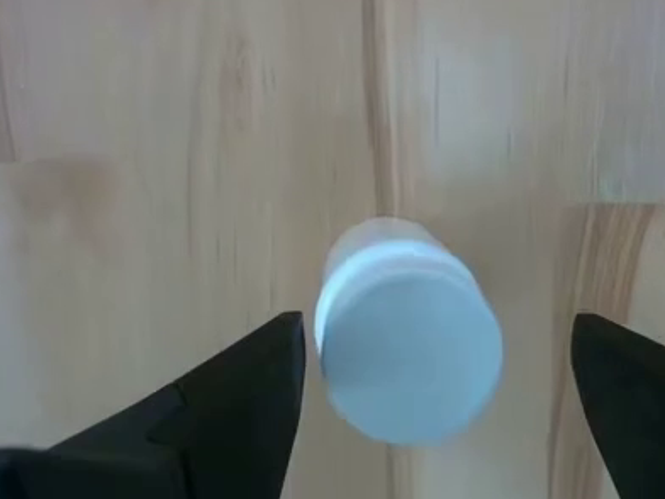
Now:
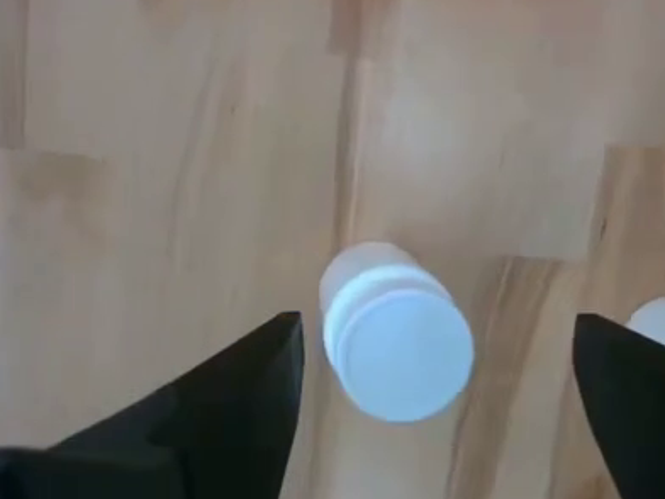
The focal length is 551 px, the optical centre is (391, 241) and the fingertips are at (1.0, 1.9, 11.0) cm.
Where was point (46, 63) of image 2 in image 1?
[24, 59]
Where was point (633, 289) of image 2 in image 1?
out of view
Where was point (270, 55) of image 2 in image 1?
[273, 5]
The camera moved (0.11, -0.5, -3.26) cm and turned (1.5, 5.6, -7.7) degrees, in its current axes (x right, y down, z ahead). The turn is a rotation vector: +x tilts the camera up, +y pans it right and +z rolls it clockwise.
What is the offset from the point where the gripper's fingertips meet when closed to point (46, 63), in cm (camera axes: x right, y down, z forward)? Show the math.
In image 1: (24, 59)
Lens distortion: small
Corrected for the turn = (24, 59) rotated by (-1.5, -5.6, 7.7) degrees = (-26, 8)
Disparity in x = -26 - 46 = -72 px
Pixels from centre = -26 - 391 = -417 px
Depth = (focal length * move right - pixels from centre * move ahead) / disparity = (551 * 0.11 - (-417) * (-3.26)) / (-72) = (60.61 - 1359.42) / (-72) = -1298.81 / (-72) = 18.0 cm
Right of the camera ≈ -11.4 cm
Down from the camera ≈ -5.9 cm
Offset = (right, down, depth) - fingertips = (-11.4, -5.9, 18.0) - (1.0, 1.9, 11.0) = (-12.4, -7.8, 7.0) cm
Between the fingers? no
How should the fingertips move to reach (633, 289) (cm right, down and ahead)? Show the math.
In image 1: out of view, so can't triangulate
Depth by eye ≈ 22.6 cm
Right of the camera = (x - centre x) * depth / focal length = (633 - 391) * 22.6 / 551 = 9.9 cm
Down from the camera = (y - centre y) * depth / focal length = (289 - 241) * 22.6 / 551 = 2.0 cm
Offset = (right, down, depth) - fingertips = (9.9, 2.0, 22.6) - (1.0, 1.9, 11.0) = (8.9, 0.1, 11.6) cm
Between the fingers? no
